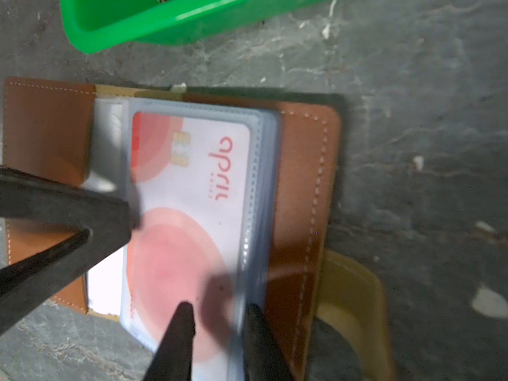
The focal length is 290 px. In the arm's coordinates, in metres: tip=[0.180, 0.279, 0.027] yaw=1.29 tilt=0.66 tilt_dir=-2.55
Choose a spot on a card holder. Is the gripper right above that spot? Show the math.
Card holder: at (301, 171)
Where the gripper would land: (217, 315)
Error right in the picture ≈ 0.024 m
Error up in the picture ≈ 0.046 m
Picture right, in the arm's axes = (cos(yaw), sin(yaw)) = (cos(1.29), sin(1.29)) = (0.277, 0.961)
Picture up, in the arm's axes = (-sin(yaw), cos(yaw)) = (-0.961, 0.277)
Move = error right × picture right + error up × picture up = 0.024 × (0.277, 0.961) + 0.046 × (-0.961, 0.277) = (-0.038, 0.036) m
Goal = tip + move = (0.180, 0.279) + (-0.038, 0.036) = (0.142, 0.315) m
Distance to move = √((-0.038)² + 0.036²) = 0.052 m
Lined up (within 0.02 m)? 0.052 ≥ 0.02, so no
